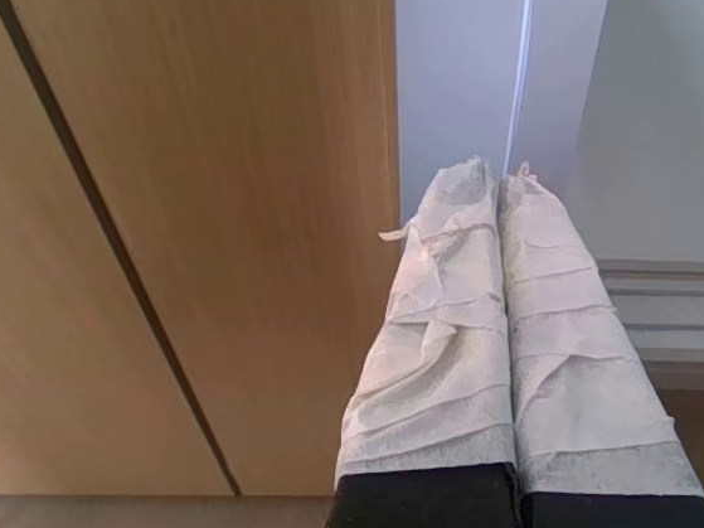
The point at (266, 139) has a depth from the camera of 37.9 centimeters.
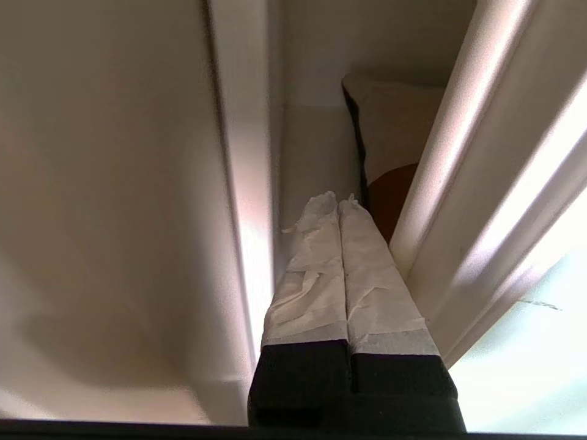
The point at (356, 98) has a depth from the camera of 63.5 centimeters.
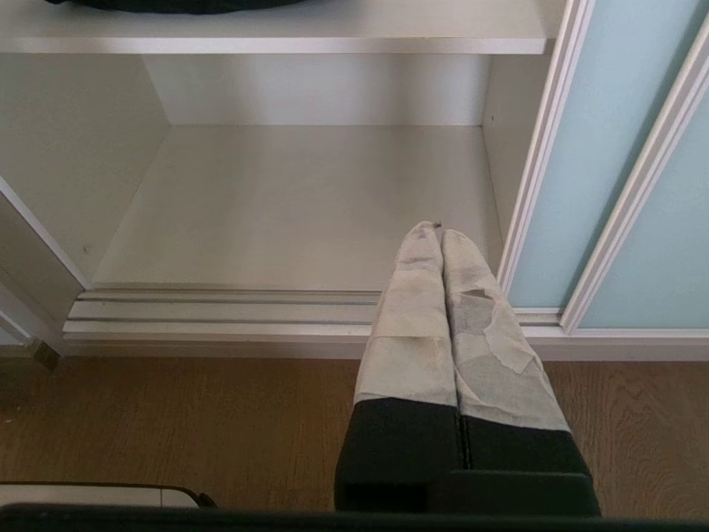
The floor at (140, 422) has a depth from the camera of 79.9 centimeters.
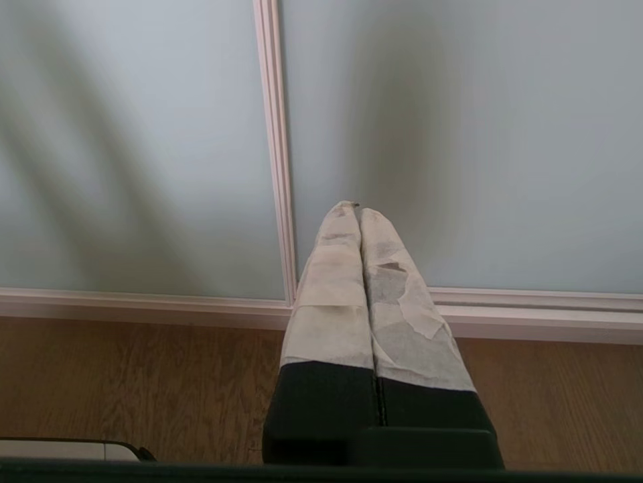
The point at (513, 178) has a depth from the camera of 53.7 centimeters.
